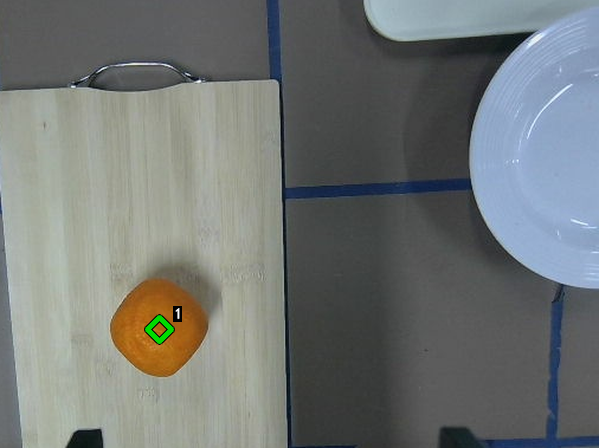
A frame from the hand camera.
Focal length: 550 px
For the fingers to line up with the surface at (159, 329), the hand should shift 2.4 inches left.
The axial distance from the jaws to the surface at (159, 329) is 10.0 inches.
